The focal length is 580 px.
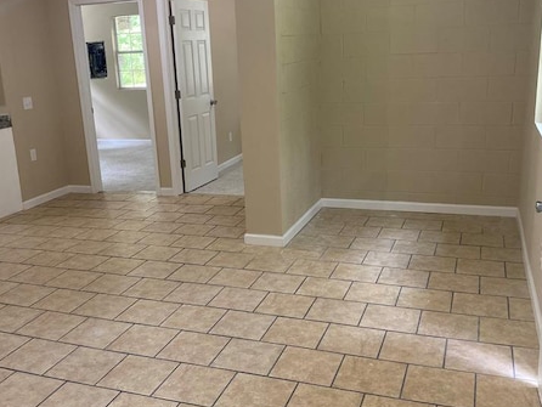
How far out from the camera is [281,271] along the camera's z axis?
13.2ft

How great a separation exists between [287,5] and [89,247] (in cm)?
248

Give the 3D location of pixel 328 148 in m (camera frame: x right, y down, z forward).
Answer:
(0.53, -0.51, 5.38)

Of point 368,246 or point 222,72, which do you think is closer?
point 368,246

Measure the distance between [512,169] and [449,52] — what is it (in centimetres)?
111

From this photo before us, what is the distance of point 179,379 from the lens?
9.04ft

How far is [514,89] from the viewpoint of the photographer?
474 cm

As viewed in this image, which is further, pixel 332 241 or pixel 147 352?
pixel 332 241

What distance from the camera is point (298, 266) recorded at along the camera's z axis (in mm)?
4093

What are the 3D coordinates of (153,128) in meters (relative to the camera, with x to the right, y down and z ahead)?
(-1.24, -0.80, 6.03)

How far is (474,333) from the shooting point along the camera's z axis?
122 inches

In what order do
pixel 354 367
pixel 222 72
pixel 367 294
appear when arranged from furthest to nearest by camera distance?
pixel 222 72, pixel 367 294, pixel 354 367

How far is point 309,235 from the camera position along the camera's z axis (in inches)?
187

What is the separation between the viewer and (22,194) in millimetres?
5849

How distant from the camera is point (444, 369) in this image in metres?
2.78

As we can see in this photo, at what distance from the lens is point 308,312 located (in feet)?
11.1

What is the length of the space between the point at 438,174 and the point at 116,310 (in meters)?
3.07

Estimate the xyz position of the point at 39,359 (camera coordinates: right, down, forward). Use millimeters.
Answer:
(-1213, 815, 2979)

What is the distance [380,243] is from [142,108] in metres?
6.31

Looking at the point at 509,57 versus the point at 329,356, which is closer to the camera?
the point at 329,356

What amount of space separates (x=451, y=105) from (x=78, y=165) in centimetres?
401

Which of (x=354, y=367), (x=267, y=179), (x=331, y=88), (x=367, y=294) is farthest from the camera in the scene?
(x=331, y=88)

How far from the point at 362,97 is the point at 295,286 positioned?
2.14 metres
